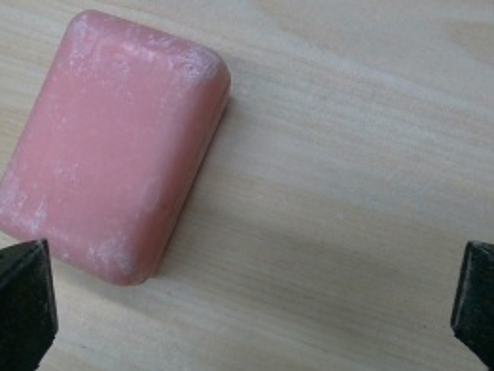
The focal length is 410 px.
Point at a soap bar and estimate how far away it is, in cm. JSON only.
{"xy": [123, 118], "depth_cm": 12.0}
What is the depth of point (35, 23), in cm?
16.2
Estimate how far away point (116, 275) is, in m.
0.120
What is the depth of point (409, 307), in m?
0.131
